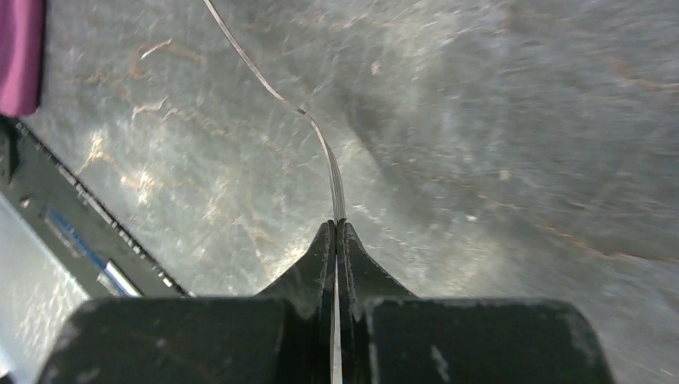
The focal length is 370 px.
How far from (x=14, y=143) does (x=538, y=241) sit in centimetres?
46.8

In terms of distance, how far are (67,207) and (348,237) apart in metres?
0.35

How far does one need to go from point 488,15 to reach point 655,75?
5.9 centimetres

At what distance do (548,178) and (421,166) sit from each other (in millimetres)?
52

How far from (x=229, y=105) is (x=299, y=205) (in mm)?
73

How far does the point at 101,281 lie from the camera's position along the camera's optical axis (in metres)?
0.36

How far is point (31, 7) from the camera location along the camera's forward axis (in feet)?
0.91

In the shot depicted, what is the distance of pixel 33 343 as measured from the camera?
1.697ft

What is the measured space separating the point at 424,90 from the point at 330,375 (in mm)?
128

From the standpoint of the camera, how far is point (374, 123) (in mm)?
175

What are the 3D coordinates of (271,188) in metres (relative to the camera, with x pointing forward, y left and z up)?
(0.219, 0.040, 0.002)

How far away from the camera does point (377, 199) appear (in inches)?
7.30

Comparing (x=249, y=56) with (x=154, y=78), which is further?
(x=154, y=78)

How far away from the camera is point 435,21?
5.89 inches

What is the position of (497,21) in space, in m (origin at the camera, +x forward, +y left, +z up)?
(0.139, -0.060, 0.065)

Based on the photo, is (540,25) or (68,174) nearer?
(540,25)

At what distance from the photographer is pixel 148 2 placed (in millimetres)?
229

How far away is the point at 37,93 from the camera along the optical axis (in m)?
0.32

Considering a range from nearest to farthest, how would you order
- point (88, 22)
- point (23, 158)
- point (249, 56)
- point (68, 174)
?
point (249, 56) → point (88, 22) → point (68, 174) → point (23, 158)

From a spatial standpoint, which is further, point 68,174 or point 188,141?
point 68,174

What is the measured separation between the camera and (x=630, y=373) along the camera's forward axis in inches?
5.86

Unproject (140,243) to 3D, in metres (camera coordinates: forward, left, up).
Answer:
(0.310, 0.166, -0.043)

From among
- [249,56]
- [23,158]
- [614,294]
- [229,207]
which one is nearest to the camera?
[614,294]
